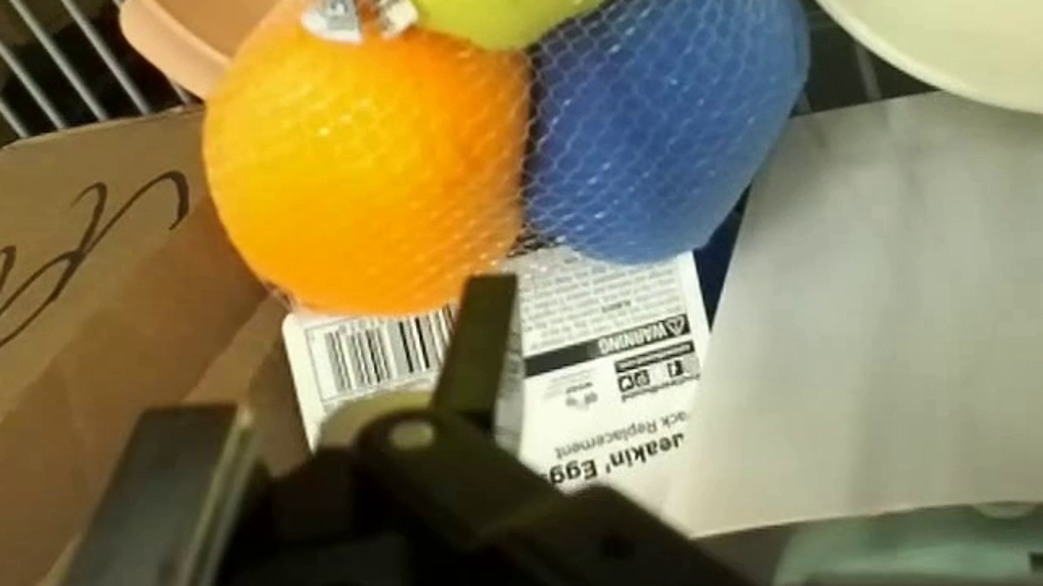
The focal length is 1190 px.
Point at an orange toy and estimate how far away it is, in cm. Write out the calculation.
Location: (360, 130)
Opposite edges: (204, 160), (519, 180)
Size in the image = sqrt((519 - 204)^2 + (180 - 160)^2) = 316 px
Actual size ≈ 6.2 cm
Distance from the camera = focal length * actual size / size in the image = 1190 * 6.2 / 316 = 23.3 cm
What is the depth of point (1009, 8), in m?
0.247
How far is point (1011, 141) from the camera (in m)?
0.279
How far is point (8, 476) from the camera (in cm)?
23.9
